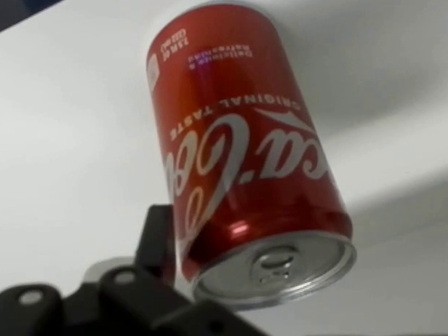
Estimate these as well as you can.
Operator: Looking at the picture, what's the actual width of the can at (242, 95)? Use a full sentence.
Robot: The can at (242, 95) is approximately 5.6 cm in width.
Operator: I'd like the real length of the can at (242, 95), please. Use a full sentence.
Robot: The true length of the can at (242, 95), not its pixel size, is 11.4 cm.
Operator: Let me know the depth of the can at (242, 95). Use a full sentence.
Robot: The range from the camera to the can at (242, 95) is 18.3 cm.
